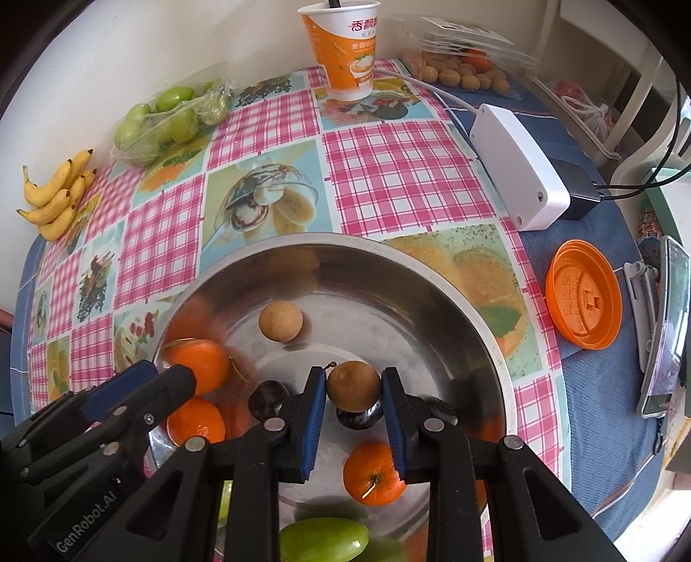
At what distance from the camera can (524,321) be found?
0.154 m

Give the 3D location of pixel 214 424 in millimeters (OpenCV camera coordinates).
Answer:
(-83, 73, 135)

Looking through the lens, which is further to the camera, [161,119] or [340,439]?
[161,119]

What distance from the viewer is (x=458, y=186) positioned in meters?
0.188

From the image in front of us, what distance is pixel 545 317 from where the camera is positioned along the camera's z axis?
0.500ft

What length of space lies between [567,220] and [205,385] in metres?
0.310

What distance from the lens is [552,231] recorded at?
170 mm

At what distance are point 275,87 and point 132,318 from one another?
33.2 centimetres

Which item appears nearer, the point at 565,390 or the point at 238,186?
the point at 565,390

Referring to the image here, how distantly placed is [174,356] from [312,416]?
0.110m

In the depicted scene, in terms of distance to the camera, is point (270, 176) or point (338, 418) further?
point (270, 176)

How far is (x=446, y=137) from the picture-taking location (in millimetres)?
205

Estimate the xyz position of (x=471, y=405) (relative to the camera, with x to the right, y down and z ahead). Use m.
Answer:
(0.069, 0.058, 0.133)

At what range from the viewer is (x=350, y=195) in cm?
19.4

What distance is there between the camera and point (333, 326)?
0.542 feet

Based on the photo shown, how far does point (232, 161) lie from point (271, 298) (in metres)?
0.161

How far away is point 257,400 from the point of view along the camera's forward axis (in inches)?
5.53

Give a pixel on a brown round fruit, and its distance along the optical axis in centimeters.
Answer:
(353, 382), 11.0 centimeters
